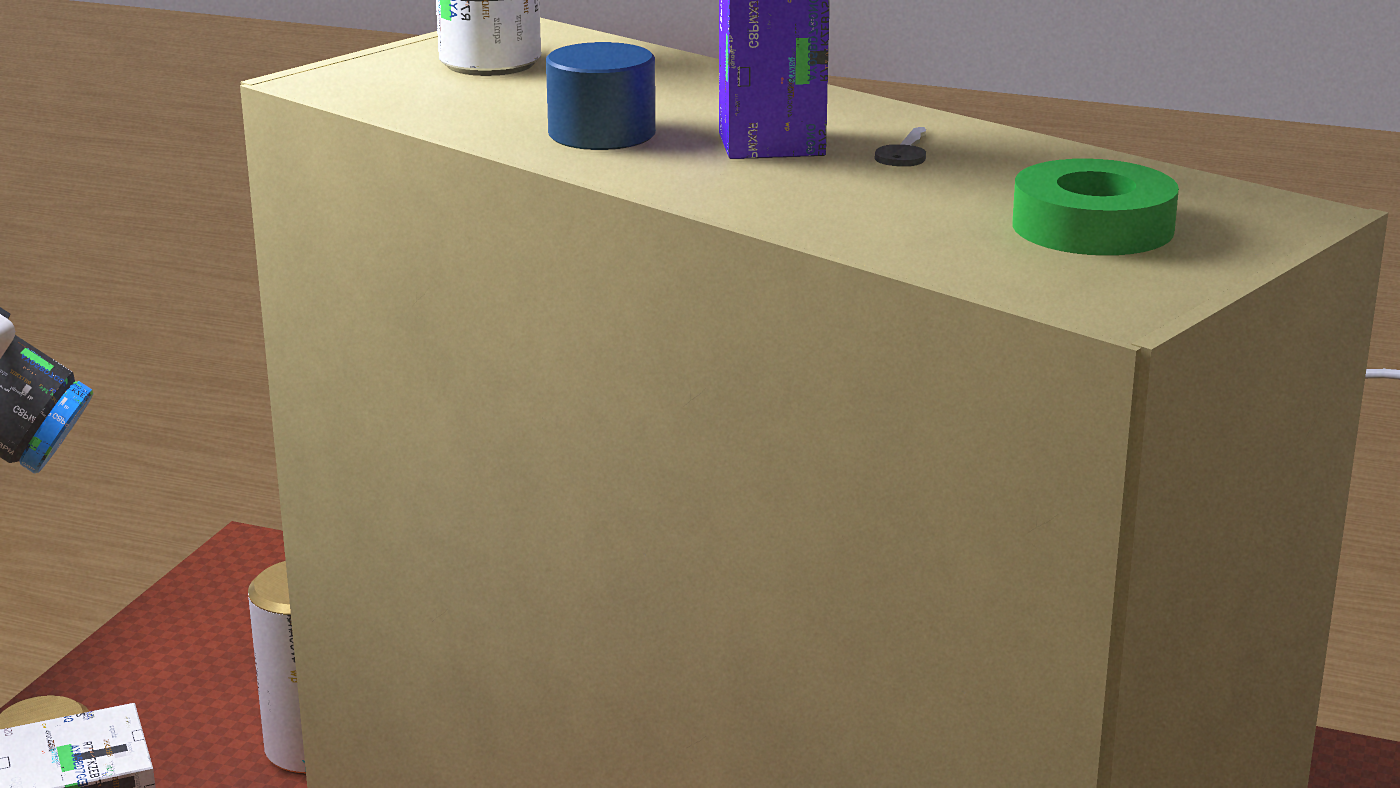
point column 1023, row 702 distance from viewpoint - 83.6 centimetres
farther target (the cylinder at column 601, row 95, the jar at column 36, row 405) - the jar
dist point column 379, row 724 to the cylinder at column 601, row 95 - 40.4 centimetres
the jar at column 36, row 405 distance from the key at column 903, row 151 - 75.3 centimetres
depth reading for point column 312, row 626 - 117.4 centimetres
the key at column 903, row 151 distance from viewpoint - 94.7 centimetres
